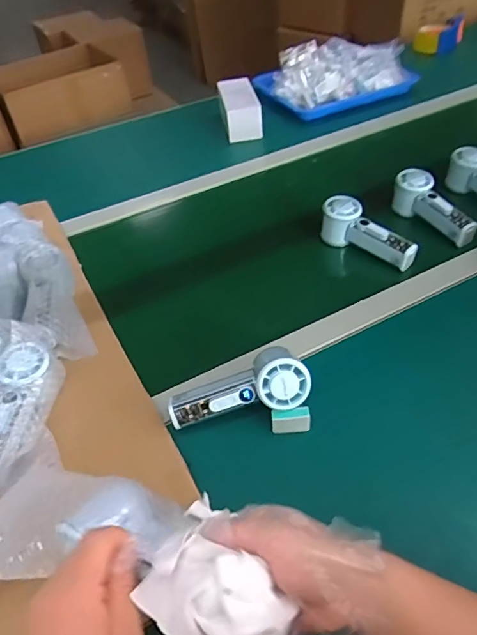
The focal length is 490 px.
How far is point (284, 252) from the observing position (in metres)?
0.782

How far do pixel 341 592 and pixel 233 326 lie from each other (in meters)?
0.553

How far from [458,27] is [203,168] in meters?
0.746

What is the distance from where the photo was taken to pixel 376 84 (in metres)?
1.082

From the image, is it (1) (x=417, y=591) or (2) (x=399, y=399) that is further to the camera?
(2) (x=399, y=399)

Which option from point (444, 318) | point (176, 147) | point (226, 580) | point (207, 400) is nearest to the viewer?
point (226, 580)

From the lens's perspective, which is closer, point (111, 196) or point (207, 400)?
point (207, 400)

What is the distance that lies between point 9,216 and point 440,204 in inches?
26.03

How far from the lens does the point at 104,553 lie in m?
0.307

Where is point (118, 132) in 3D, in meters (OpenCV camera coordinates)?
(-0.312, -0.482, 1.273)

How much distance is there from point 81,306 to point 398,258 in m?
0.441

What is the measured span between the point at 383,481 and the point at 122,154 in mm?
1014

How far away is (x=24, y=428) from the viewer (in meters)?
0.505

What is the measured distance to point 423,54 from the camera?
4.153 feet

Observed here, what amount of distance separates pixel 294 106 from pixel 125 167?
49.0 centimetres

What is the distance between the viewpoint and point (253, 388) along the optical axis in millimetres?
517

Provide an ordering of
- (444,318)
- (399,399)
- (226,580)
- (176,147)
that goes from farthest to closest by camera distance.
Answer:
(176,147) > (399,399) > (444,318) > (226,580)

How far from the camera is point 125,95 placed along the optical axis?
6.528ft

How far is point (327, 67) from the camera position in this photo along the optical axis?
1074 mm

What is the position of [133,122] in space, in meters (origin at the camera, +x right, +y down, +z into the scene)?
(-0.270, -0.499, 1.254)

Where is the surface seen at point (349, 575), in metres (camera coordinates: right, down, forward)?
(0.069, 0.160, 0.303)

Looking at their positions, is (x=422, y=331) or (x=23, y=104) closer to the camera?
(x=422, y=331)

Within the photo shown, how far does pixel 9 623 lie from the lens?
15.75 inches
